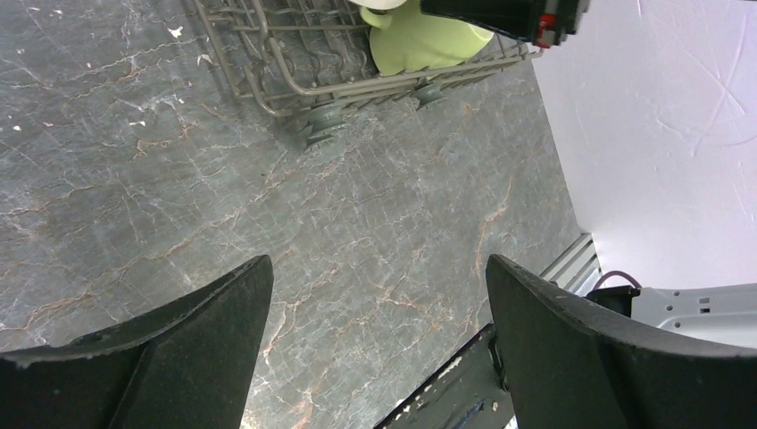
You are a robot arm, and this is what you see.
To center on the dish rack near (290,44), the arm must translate left.
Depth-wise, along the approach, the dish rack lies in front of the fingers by 25.2 centimetres.
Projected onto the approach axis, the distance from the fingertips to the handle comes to 29.8 centimetres.
